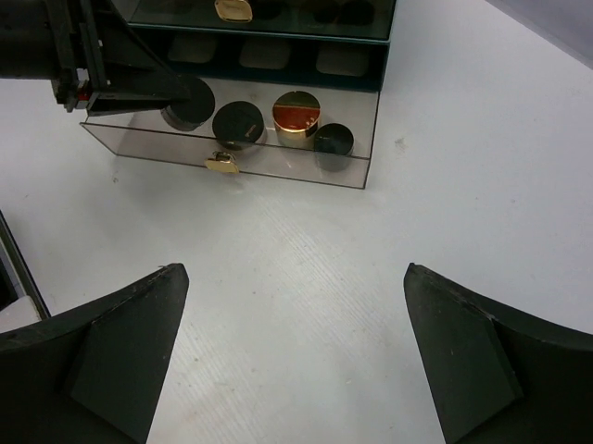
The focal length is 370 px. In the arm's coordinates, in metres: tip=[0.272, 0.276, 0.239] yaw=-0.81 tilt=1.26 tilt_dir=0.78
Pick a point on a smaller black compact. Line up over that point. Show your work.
Smaller black compact: pixel (237, 124)
Spot straight below the gripper: (314, 333)
Offset right in the image ≈ -0.086 m
Offset up in the image ≈ 0.236 m
Image right, in the arm's axes = (cos(yaw), sin(yaw)) = (cos(-0.81), sin(-0.81)) = (0.689, -0.724)
Image up, in the arm's axes = (-sin(yaw), cos(yaw)) = (0.724, 0.689)
Move = offset right × image right + offset up × image up = -0.086 × (0.689, -0.724) + 0.236 × (0.724, 0.689) = (0.112, 0.225) m
New position = tip + move = (0.272, 0.276) + (0.112, 0.225) = (0.384, 0.501) m
Length of the move = √(0.112² + 0.225²) = 0.251 m
Lined up already (within 0.02 m)? 0.251 ≥ 0.02, so no
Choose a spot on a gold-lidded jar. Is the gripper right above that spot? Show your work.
Gold-lidded jar: pixel (297, 110)
Spot straight below the gripper: (314, 333)
Offset right in the image ≈ -0.011 m
Offset up in the image ≈ 0.236 m
Image right, in the arm's axes = (cos(yaw), sin(yaw)) = (cos(-0.81), sin(-0.81)) = (0.689, -0.724)
Image up, in the arm's axes = (-sin(yaw), cos(yaw)) = (0.724, 0.689)
Move = offset right × image right + offset up × image up = -0.011 × (0.689, -0.724) + 0.236 × (0.724, 0.689) = (0.163, 0.171) m
New position = tip + move = (0.272, 0.276) + (0.163, 0.171) = (0.435, 0.447) m
Length of the move = √(0.163² + 0.171²) = 0.236 m
Lined up (within 0.02 m)? 0.236 ≥ 0.02, so no
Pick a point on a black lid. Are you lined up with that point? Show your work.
Black lid: pixel (188, 115)
Spot straight below the gripper: (314, 333)
Offset right in the image ≈ -0.110 m
Offset up in the image ≈ 0.186 m
Image right, in the arm's axes = (cos(yaw), sin(yaw)) = (cos(-0.81), sin(-0.81)) = (0.689, -0.724)
Image up, in the arm's axes = (-sin(yaw), cos(yaw)) = (0.724, 0.689)
Move = offset right × image right + offset up × image up = -0.110 × (0.689, -0.724) + 0.186 × (0.724, 0.689) = (0.059, 0.208) m
New position = tip + move = (0.272, 0.276) + (0.059, 0.208) = (0.331, 0.484) m
Length of the move = √(0.059² + 0.208²) = 0.216 m
Lined up (within 0.02 m)? 0.216 ≥ 0.02, so no
